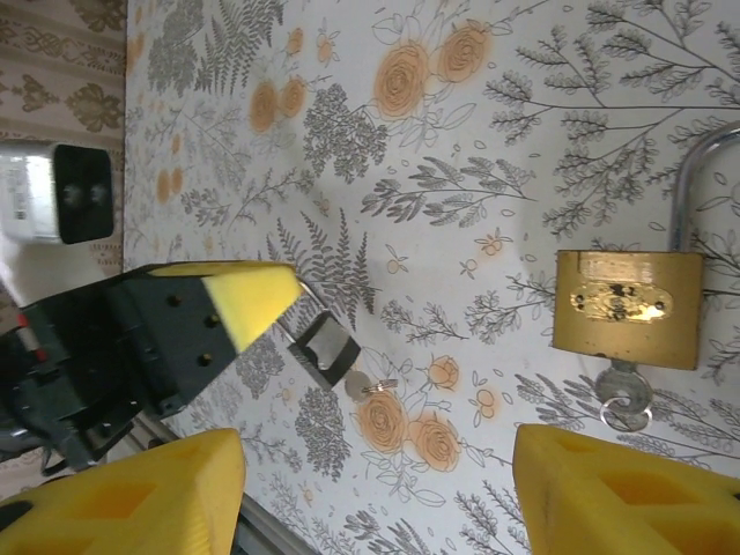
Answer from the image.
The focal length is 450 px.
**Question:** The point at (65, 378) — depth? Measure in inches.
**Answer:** It's 6.5 in away.

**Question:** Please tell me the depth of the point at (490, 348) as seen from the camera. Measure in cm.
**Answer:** Somewhere near 21.4 cm.

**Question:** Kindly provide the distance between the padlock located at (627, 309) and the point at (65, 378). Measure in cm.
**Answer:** It's about 20.3 cm.

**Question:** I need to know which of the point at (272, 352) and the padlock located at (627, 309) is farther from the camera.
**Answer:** The point at (272, 352) is the more distant one.

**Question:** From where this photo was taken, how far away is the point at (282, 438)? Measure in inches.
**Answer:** About 13.4 in.

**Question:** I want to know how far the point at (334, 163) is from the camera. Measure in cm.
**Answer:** 29.3 cm.

